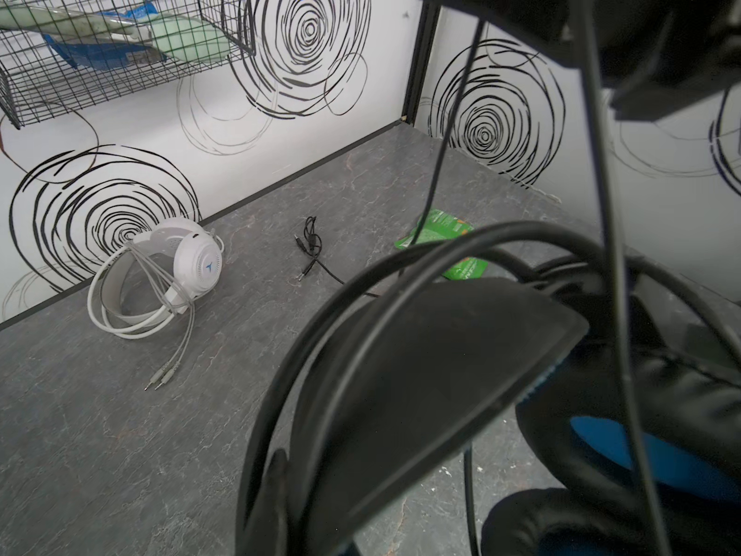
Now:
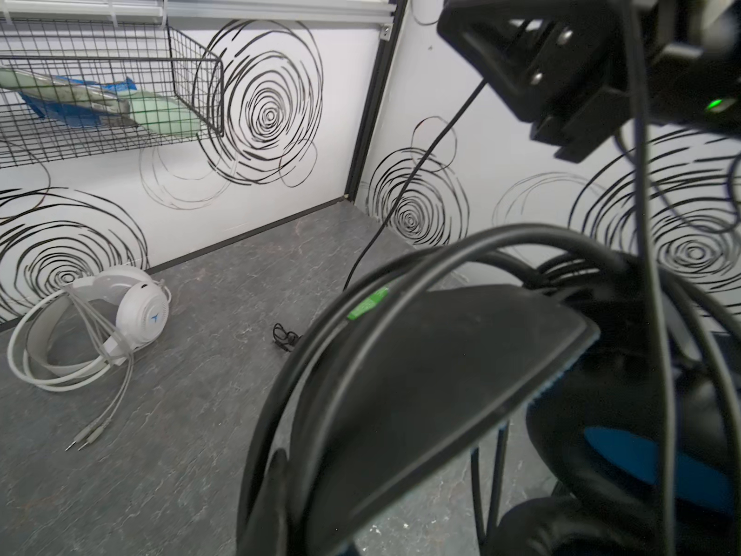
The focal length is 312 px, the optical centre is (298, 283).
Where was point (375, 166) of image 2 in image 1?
[439, 73]
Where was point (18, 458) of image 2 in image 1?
[108, 396]
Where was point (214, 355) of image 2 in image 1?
[269, 301]
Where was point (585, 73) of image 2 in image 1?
moved
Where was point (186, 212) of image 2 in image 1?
[230, 157]
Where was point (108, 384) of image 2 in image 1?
[174, 331]
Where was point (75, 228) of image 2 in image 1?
[129, 186]
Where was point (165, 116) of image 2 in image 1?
[190, 38]
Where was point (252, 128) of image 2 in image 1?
[291, 49]
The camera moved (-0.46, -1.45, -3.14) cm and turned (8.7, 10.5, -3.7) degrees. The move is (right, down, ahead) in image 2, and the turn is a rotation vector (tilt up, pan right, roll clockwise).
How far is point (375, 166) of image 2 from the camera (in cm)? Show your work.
In image 1: (439, 73)
Lens distortion: small, but non-square pixels can throw off triangulation
Depth ≈ 89.6 cm
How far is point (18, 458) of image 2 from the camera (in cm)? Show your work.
In image 1: (108, 396)
Lens distortion: small, but non-square pixels can throw off triangulation
Depth ≈ 40.4 cm
